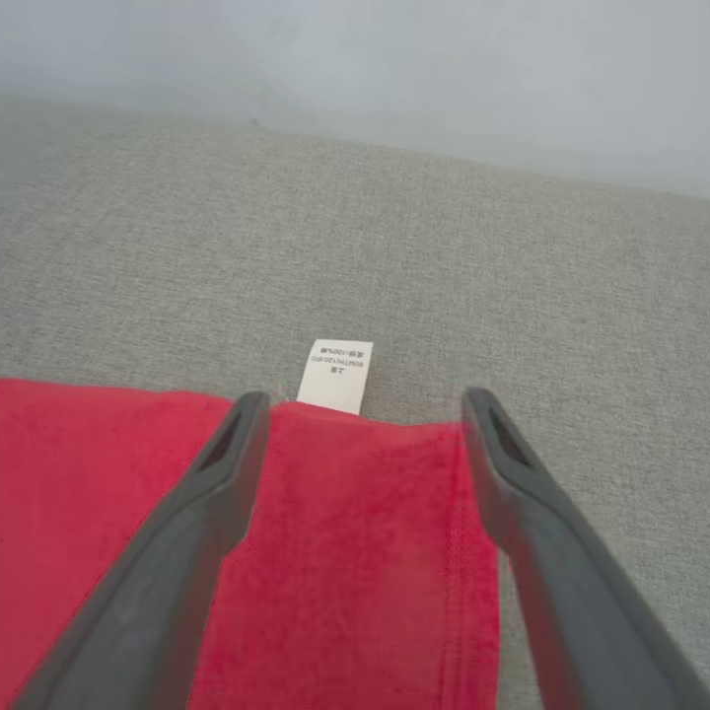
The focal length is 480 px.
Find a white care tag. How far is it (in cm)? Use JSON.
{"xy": [336, 376], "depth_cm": 20.3}
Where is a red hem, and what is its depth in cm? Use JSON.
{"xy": [364, 511], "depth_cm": 17.3}
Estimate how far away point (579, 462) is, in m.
0.196
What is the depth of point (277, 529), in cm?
17.0
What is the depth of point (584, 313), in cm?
23.8
